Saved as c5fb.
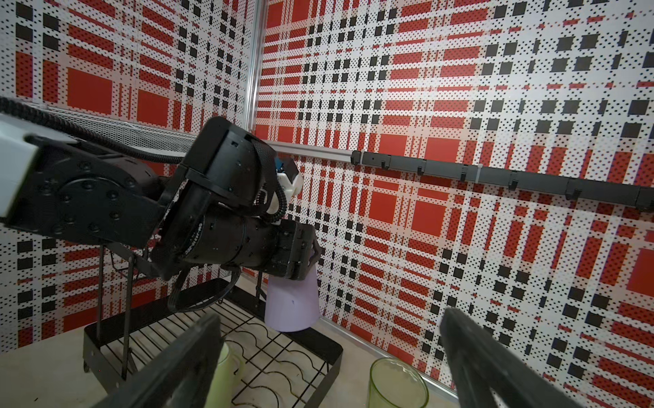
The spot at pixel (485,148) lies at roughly 0.481 m from the camera.
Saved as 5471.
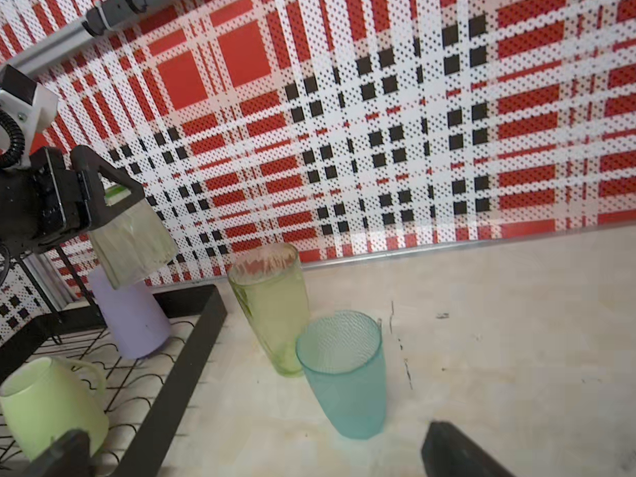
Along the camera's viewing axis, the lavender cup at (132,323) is 0.467 m out.
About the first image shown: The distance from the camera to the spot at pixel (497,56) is 0.462 m.
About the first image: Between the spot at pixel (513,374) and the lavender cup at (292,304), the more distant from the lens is the lavender cup at (292,304).
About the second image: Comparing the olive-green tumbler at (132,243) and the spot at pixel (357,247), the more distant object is the spot at pixel (357,247).
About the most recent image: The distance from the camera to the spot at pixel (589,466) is 0.299 m.
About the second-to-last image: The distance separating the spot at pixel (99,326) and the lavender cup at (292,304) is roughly 0.367 m.
